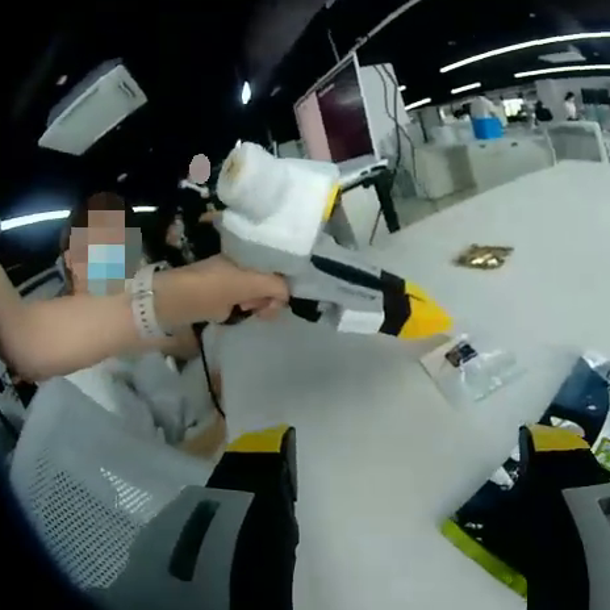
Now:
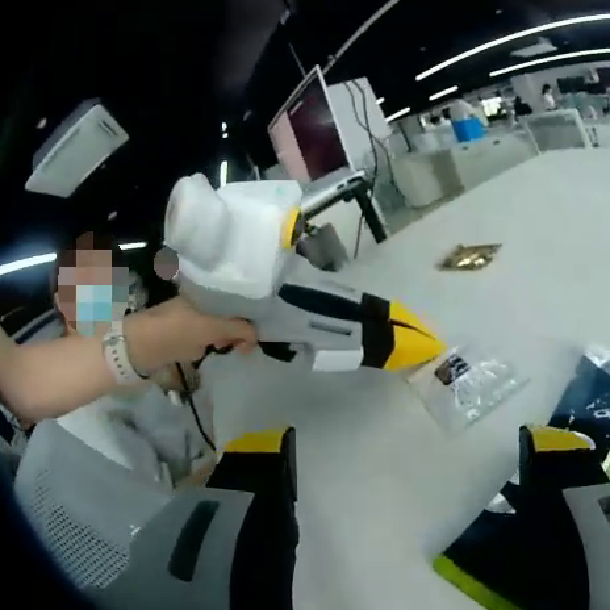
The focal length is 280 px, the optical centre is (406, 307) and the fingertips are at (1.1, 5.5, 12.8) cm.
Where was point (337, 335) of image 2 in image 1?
[362, 299]
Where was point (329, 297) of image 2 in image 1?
[352, 270]
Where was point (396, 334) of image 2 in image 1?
[412, 304]
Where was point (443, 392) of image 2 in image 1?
[452, 373]
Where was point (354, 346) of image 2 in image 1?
[377, 309]
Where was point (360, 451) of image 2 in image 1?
[374, 419]
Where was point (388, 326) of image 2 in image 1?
[405, 298]
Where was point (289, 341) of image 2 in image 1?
[320, 299]
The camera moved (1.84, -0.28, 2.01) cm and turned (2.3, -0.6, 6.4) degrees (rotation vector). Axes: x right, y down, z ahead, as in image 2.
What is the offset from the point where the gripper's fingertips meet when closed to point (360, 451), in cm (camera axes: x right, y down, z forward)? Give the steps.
In image 1: (374, 419)
Lens distortion: too large to triangulate
Estimated depth ≈ 16.4 cm
Right of the camera ≈ -3.0 cm
Down from the camera ≈ 9.4 cm
From the fingertips = (right, down, depth) - fingertips = (-3.0, 9.4, 16.4) - (1.1, 5.5, 12.8) = (-4.1, 3.9, 3.6) cm
Would the fingertips close on that exact spot? no
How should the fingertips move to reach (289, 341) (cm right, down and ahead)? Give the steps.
In image 1: (320, 299)
Lens distortion: too large to triangulate
Estimated depth ≈ 15.2 cm
Right of the camera ≈ -6.8 cm
Down from the camera ≈ 1.9 cm
From the fingertips = (right, down, depth) - fingertips = (-6.8, 1.9, 15.2) - (1.1, 5.5, 12.8) = (-7.9, -3.6, 2.4) cm
Would the fingertips close on that exact spot? no
